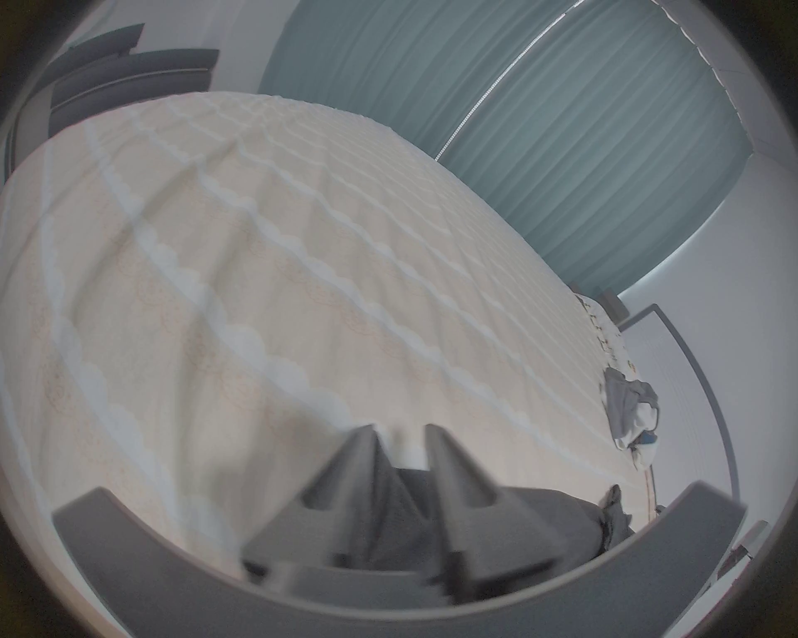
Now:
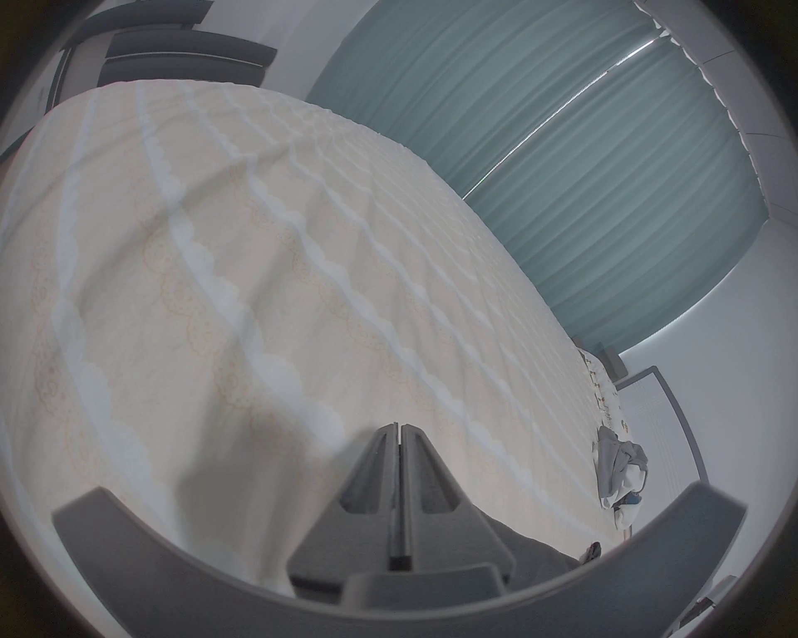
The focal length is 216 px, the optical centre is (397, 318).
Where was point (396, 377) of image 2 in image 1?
[360, 330]
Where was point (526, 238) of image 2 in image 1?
[508, 189]
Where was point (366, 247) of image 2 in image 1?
[322, 216]
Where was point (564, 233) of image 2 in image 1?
[545, 179]
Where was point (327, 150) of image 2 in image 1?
[278, 134]
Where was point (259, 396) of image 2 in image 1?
[225, 360]
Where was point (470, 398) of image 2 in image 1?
[447, 344]
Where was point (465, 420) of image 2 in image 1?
[443, 365]
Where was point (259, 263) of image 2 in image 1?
[216, 249]
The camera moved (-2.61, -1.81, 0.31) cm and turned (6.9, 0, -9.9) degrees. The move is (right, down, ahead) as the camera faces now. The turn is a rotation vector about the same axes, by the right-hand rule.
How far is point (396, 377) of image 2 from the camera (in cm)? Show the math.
In image 1: (360, 330)
Lens distortion: small
Without the rotation = (360, 330) rotated by (-6.9, 0, 9.9) degrees = (356, 350)
Disparity in x = 356 − 396 = -40 px
Pixels from centre = 356 − 397 = -41 px
Depth = (focal length × move right − pixels from centre × move ahead) ÷ disparity = (216 × (-2.61) − (-41) × 0.31) ÷ (-40) = (-563.76 − (-12.71)) ÷ (-40) = -551.05 ÷ (-40) = 13.8 cm
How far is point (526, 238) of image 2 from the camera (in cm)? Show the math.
In image 1: (508, 189)
Lens distortion: too large to triangulate
Depth by eye ≈ 123.9 cm
